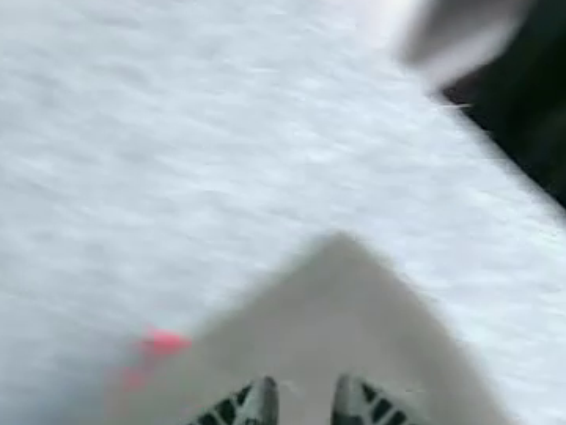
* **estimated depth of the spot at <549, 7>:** 783 millimetres.
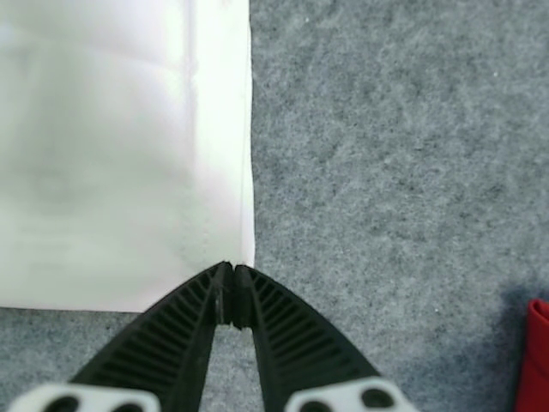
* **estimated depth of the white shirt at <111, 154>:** 135 millimetres.
